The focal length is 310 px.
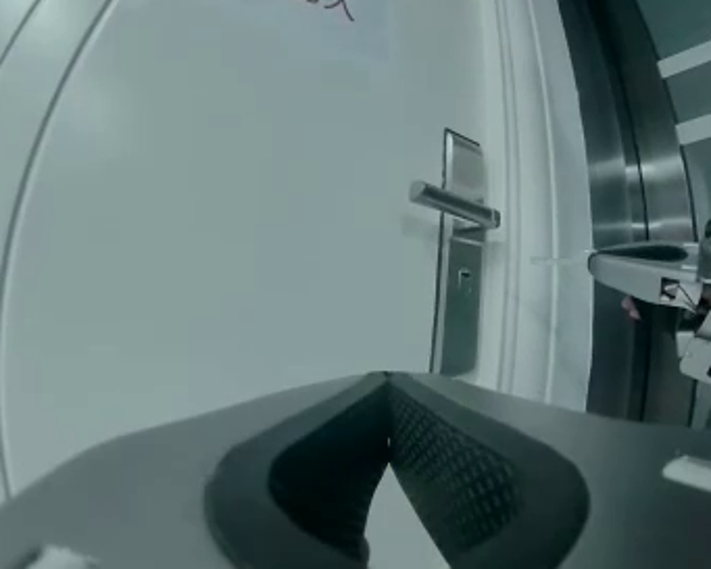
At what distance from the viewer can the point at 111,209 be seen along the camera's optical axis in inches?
9.10

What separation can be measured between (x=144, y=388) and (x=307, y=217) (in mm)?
215

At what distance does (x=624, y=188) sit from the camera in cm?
45.1

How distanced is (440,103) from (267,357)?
382 mm

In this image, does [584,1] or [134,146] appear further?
[584,1]

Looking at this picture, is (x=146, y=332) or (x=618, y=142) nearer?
(x=146, y=332)

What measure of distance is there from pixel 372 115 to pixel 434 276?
208mm

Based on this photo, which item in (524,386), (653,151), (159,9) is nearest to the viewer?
(159,9)

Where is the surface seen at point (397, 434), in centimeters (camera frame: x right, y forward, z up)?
(1.3, 10.6, -5.2)

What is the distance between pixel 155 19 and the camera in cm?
22.0

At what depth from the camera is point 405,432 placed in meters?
0.100

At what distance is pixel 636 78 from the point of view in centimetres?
44.6

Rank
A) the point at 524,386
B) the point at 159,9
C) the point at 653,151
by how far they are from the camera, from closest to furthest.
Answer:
the point at 159,9, the point at 524,386, the point at 653,151

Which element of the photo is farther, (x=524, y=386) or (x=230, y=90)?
(x=524, y=386)

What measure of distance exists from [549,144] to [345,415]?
20.35 inches

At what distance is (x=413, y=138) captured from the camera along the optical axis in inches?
13.99

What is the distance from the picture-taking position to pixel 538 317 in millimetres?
399

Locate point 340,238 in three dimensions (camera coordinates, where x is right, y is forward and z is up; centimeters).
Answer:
(-1.5, 32.1, 4.7)

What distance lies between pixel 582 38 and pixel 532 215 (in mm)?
555

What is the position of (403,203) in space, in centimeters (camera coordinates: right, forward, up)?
(5.5, 35.2, 9.4)

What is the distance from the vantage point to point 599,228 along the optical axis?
494 mm

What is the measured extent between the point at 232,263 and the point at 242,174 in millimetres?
84

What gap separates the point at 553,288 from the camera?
40.7cm
